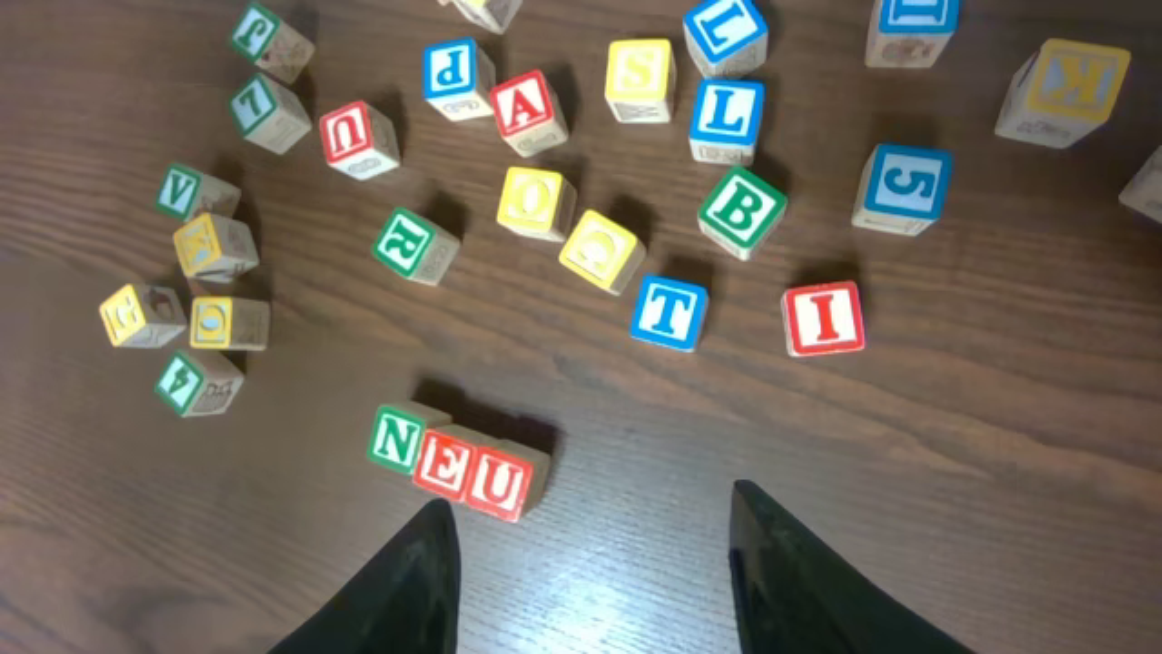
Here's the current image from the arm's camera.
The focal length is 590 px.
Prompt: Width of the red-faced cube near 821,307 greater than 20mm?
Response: yep

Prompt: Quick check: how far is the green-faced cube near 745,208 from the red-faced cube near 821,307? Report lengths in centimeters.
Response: 5.6cm

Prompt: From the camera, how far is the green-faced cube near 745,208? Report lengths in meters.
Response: 0.267m

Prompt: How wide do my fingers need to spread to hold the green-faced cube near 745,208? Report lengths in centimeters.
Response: 3.1cm

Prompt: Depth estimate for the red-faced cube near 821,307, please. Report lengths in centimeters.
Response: 25.5cm

